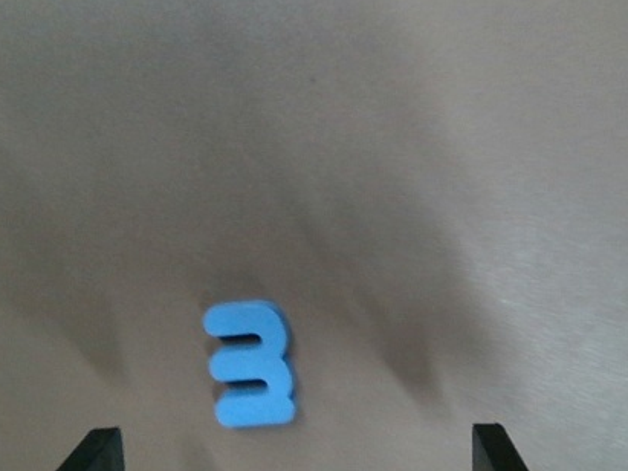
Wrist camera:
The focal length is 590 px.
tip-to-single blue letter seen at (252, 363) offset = 0.014 metres left / 0.016 metres up / 0.013 metres forward
